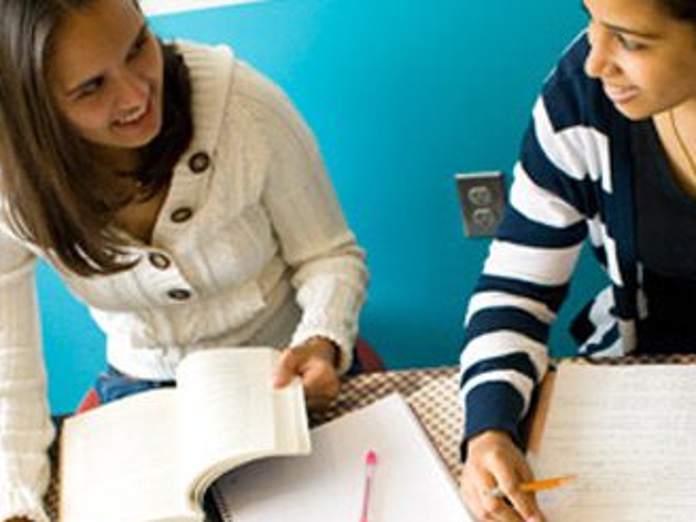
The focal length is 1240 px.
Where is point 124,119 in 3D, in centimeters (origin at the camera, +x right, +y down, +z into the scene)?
(-23, -14, 128)

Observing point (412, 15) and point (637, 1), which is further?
point (412, 15)

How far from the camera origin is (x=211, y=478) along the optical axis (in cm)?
111

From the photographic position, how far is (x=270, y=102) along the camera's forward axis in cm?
144

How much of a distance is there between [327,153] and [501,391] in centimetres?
79

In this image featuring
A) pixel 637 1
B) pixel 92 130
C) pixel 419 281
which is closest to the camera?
pixel 637 1

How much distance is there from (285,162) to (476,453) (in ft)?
1.68

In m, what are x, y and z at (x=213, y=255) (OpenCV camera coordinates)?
(-0.16, -0.01, 1.44)

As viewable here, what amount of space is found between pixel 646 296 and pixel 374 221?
25.6 inches

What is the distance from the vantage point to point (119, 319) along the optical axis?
61.0 inches

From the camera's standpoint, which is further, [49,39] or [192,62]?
[192,62]

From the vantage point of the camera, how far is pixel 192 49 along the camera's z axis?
1442 millimetres

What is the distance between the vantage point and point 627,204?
4.06ft

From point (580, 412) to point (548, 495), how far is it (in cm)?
10

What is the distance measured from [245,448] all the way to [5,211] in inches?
17.2

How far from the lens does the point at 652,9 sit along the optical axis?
1043mm

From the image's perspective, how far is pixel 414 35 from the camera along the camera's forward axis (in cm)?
169

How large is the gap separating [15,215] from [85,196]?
0.27 feet

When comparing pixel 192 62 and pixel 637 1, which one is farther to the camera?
pixel 192 62

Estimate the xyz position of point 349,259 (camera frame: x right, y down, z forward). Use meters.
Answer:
(0.00, 0.00, 1.50)

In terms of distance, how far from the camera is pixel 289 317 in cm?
160

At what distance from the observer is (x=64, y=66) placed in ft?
3.99

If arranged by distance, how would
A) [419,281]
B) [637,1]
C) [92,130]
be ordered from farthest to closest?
[419,281], [92,130], [637,1]
